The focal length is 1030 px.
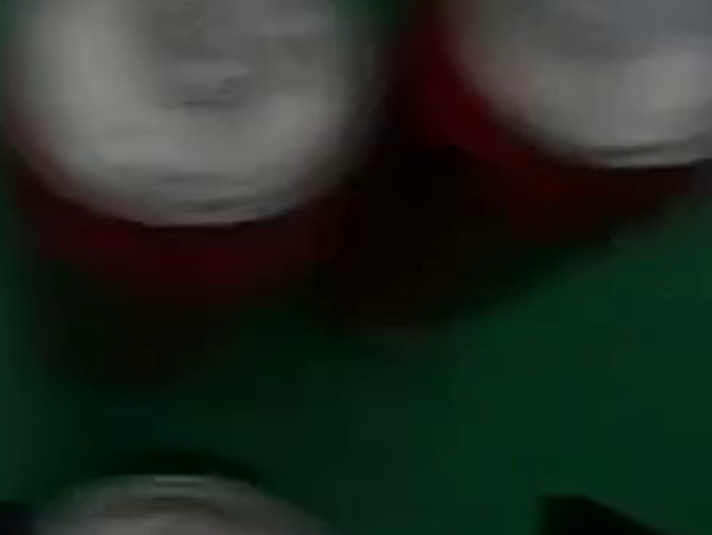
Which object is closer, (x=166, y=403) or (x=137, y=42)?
(x=137, y=42)

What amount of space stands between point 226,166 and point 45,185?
0.03 m

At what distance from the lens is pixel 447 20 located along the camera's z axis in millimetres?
176

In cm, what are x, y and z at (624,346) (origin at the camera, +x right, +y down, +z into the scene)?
(7.3, 2.3, 30.7)

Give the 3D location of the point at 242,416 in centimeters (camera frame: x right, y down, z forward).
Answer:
(-3.0, 3.9, 26.9)

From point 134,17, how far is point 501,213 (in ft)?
0.23

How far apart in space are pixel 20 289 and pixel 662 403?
0.18 metres

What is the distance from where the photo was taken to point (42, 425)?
253mm

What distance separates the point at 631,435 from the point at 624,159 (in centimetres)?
14.2

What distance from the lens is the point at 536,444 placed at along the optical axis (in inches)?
11.44

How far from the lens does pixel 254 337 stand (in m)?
0.28

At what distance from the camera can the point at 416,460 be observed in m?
0.28

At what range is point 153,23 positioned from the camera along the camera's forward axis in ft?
0.52

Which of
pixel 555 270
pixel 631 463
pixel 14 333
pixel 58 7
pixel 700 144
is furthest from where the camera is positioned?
pixel 631 463

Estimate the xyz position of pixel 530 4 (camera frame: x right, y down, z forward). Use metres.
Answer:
(0.026, -0.041, 0.177)

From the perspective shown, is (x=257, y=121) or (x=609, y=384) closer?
(x=257, y=121)

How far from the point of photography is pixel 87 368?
24.8 centimetres

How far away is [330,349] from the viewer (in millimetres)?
281

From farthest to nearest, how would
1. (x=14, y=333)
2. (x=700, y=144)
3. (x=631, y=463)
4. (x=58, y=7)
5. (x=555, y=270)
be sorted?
(x=631, y=463)
(x=14, y=333)
(x=555, y=270)
(x=700, y=144)
(x=58, y=7)

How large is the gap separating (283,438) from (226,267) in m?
0.12

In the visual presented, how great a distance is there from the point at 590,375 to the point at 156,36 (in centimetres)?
18.4

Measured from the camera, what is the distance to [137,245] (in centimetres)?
15.4

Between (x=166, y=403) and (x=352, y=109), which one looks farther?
(x=166, y=403)
